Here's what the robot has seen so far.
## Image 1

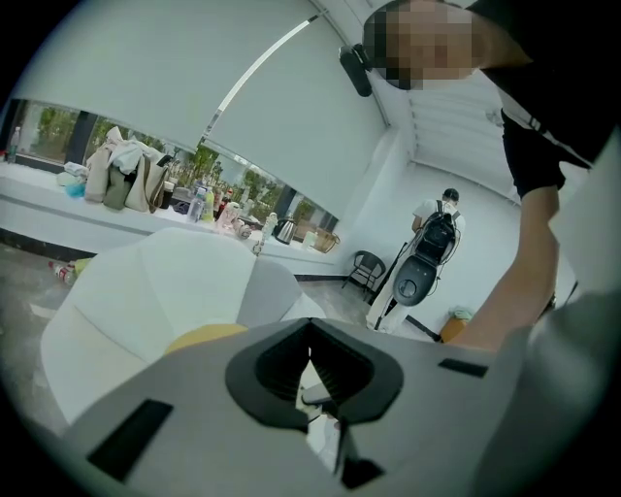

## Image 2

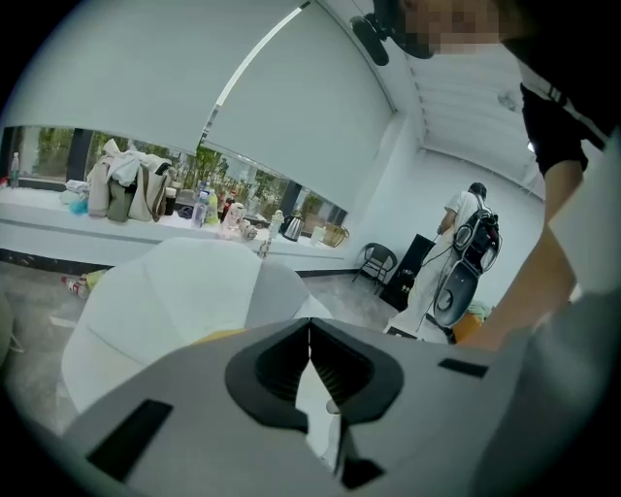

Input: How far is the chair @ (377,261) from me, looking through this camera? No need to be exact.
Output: about 2.3 metres
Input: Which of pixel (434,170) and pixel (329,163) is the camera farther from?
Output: pixel (434,170)
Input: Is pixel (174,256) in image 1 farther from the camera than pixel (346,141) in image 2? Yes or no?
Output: no
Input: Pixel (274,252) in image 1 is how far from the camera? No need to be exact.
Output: about 1.2 metres
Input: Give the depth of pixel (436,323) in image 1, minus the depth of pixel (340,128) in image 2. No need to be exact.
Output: 0.6 metres
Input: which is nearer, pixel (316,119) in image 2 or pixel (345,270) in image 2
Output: pixel (316,119) in image 2
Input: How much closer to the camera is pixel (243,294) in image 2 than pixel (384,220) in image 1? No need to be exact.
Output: 1.9 metres
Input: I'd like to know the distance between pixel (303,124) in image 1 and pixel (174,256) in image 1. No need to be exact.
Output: about 1.3 metres
